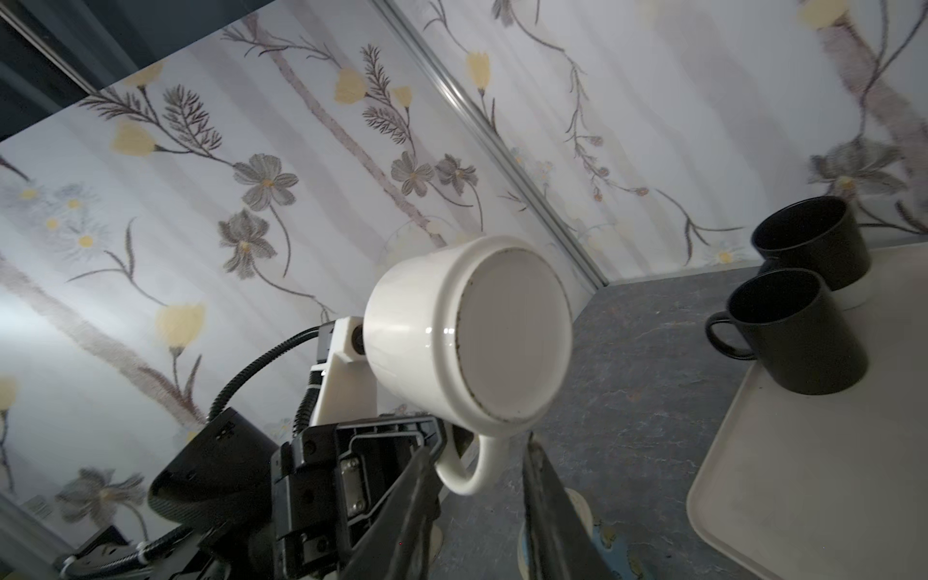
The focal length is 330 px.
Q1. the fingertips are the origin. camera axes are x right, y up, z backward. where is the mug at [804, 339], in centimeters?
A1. (31.2, -0.4, -21.7)

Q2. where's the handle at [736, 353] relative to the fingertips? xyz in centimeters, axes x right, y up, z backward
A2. (32.0, -3.6, -30.9)

